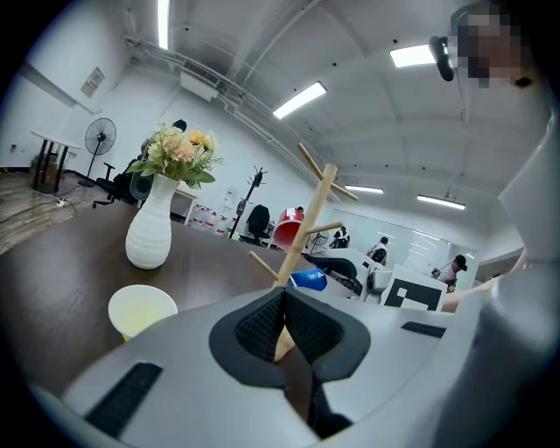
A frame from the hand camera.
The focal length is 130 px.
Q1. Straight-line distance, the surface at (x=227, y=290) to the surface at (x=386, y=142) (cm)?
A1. 391 cm

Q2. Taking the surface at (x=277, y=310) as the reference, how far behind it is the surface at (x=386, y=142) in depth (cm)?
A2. 226 cm

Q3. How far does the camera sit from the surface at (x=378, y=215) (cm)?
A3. 381 cm

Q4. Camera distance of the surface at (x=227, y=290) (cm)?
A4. 29 cm

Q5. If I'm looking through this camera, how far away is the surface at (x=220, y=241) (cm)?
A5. 60 cm

